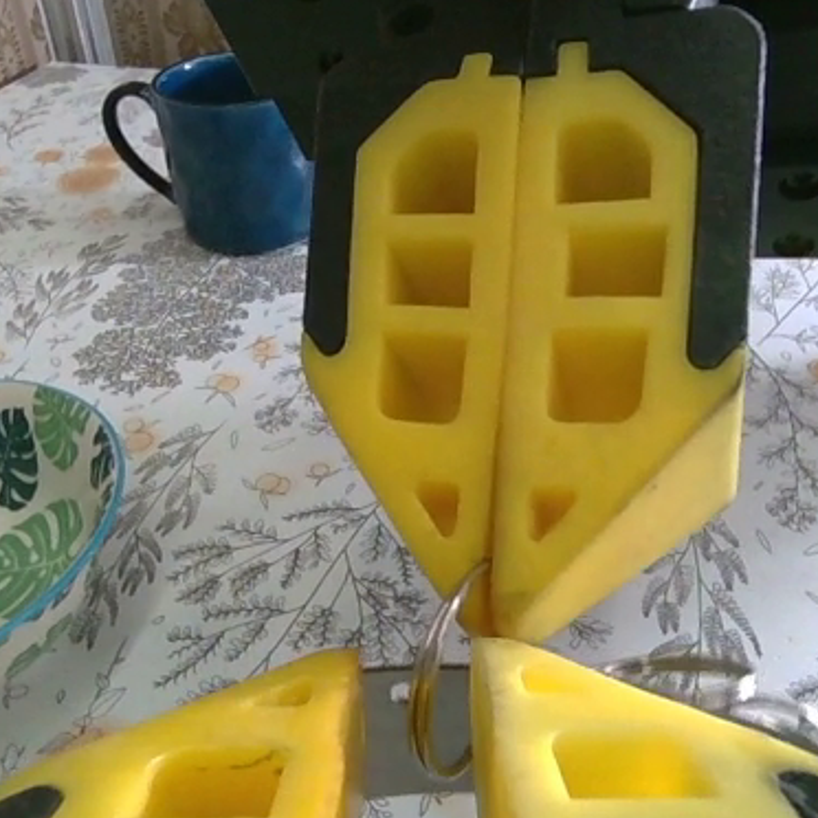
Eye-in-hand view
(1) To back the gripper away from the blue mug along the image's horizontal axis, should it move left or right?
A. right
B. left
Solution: A.
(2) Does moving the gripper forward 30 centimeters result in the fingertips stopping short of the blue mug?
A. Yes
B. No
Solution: A.
